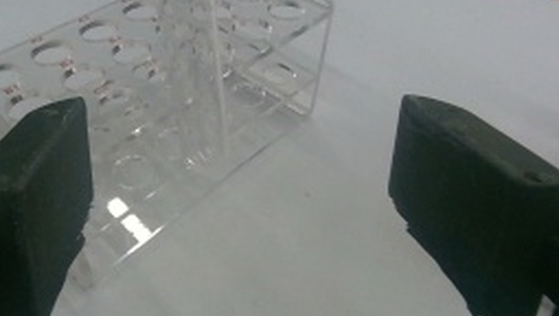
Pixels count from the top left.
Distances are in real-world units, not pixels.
distance from pixel (x=518, y=244) to pixel (x=391, y=106) is roughly 0.23 m
Comparing pixel (x=518, y=244) with pixel (x=391, y=106), the object at greater depth is pixel (x=391, y=106).
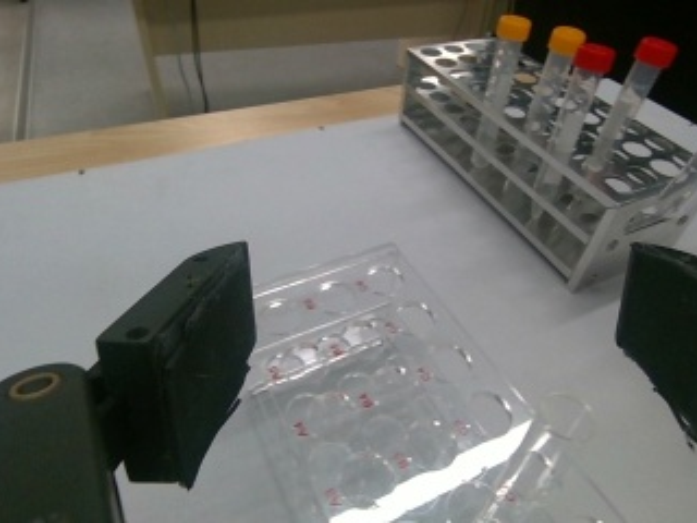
distance from pixel (x=118, y=358) to pixel (x=436, y=129) is roughly 0.39 m
Comparing pixel (x=99, y=66) with pixel (x=118, y=358), the object at greater depth is pixel (x=99, y=66).
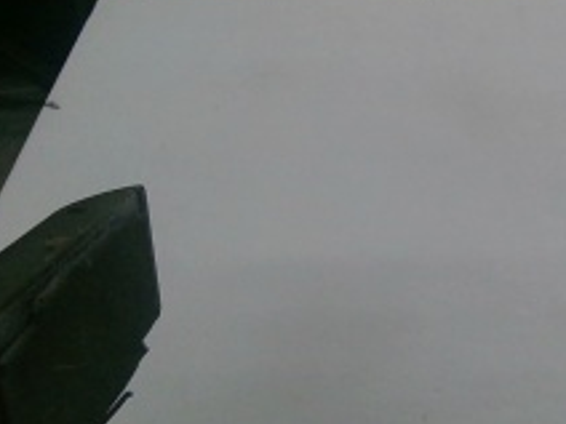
distance from pixel (x=476, y=246) to pixel (x=423, y=124) is roughly 0.08 m
Comparing pixel (x=313, y=422) with pixel (x=436, y=14), the object at greater depth is pixel (x=436, y=14).
